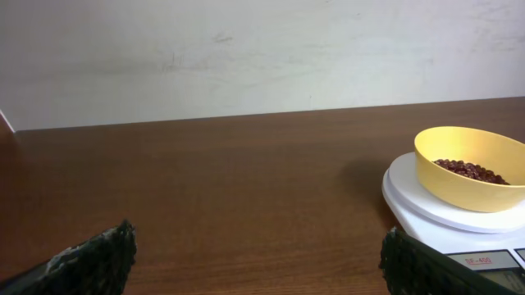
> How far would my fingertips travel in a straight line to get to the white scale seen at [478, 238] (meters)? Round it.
0.28 meters
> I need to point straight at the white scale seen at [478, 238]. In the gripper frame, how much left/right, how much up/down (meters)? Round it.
right: 0.22 meters / down: 0.12 meters
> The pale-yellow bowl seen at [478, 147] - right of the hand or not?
yep
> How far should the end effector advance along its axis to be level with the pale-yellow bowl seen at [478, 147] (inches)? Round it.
9 inches
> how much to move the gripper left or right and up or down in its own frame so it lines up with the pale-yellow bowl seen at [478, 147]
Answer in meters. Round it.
right: 0.27 meters / down: 0.07 meters
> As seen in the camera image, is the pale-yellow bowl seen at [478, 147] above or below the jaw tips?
above
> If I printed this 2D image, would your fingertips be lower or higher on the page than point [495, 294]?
higher
